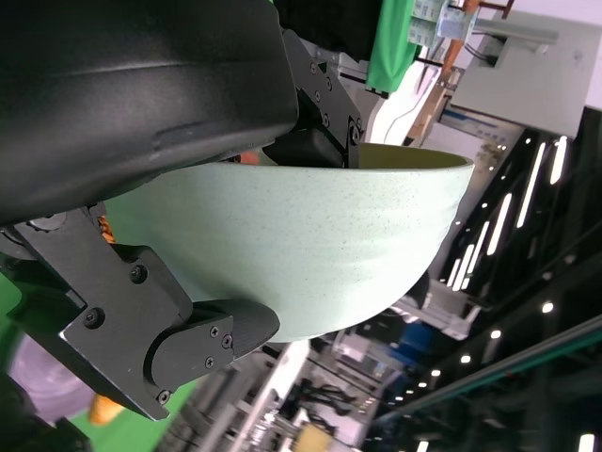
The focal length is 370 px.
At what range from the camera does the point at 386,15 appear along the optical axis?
0.73 meters

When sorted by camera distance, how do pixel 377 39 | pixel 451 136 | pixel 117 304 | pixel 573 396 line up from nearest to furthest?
1. pixel 117 304
2. pixel 377 39
3. pixel 573 396
4. pixel 451 136

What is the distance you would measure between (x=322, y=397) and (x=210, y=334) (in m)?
4.95

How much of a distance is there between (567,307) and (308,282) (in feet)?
17.63

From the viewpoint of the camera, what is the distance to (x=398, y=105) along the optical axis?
1.16 metres

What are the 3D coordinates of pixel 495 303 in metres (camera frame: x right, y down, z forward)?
(3.075, 1.264, 5.997)

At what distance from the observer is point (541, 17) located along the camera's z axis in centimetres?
122.0

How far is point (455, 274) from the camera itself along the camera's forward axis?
6.23m

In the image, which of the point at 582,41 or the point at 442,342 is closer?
the point at 582,41

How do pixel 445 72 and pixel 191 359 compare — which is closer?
pixel 191 359

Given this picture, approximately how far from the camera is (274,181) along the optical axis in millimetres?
85

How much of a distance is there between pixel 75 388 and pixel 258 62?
0.47 metres

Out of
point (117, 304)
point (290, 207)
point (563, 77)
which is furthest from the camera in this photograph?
point (563, 77)

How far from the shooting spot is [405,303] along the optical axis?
7.965ft

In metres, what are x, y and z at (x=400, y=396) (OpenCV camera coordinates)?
(1.575, 2.896, 6.228)

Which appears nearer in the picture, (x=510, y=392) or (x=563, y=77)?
(x=563, y=77)

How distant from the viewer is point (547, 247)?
524.0cm

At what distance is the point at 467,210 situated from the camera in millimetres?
5960

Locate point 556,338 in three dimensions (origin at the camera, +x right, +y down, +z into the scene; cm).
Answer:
(282.2, 127.0, 412.8)

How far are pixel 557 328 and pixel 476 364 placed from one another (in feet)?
5.64

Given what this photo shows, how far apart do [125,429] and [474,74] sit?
51.03 inches

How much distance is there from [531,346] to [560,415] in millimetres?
960

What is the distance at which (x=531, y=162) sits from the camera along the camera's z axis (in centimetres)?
543.9
